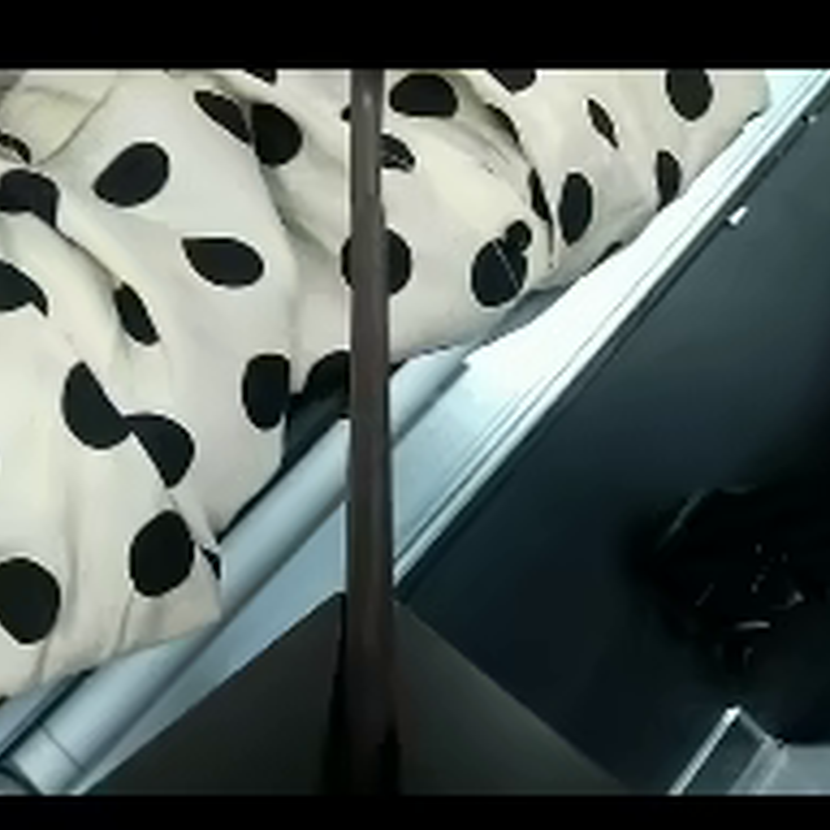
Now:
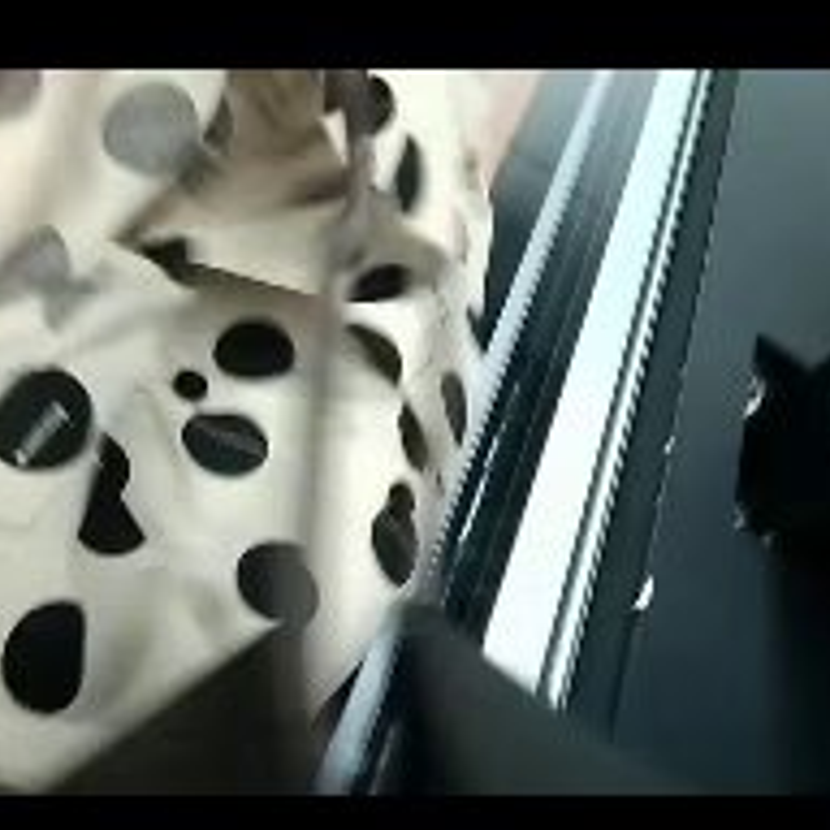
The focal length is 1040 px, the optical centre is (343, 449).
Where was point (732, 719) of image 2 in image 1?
[776, 340]
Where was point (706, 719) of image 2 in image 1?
[750, 332]
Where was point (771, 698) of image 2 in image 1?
[824, 338]
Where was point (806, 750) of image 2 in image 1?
out of view
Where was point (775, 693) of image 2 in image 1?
out of view
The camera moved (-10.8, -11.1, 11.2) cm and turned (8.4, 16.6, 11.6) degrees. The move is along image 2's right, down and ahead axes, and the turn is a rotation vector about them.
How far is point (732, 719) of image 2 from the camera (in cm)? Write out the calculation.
Match in image 1: (776, 340)
Lens distortion: small
Corrected for the turn = (776, 340) rotated by (-8.4, -16.6, -11.6) degrees = (439, 446)
Disparity in x = 439 − 732 = -293 px
Pixels from centre = 439 − 343 = 96 px
Depth = (focal length × move right − pixels from centre × move ahead) / disparity = (1040 × (-10.8) − 96 × 11.2) / (-293) = (-11232 − 1075.2) / (-293) = -12307.2 / (-293) = 42.0 cm
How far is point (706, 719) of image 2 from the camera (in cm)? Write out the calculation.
Match in image 1: (750, 332)
Lens distortion: small
Corrected for the turn = (750, 332) rotated by (-8.4, -16.6, -11.6) degrees = (415, 443)
Disparity in x = 415 − 706 = -291 px
Pixels from centre = 415 − 343 = 72 px
Depth = (focal length × move right − pixels from centre × move ahead) / disparity = (1040 × (-10.8) − 72 × 11.2) / (-291) = (-11232 − 806.4) / (-291) = -12038.4 / (-291) = 41.4 cm
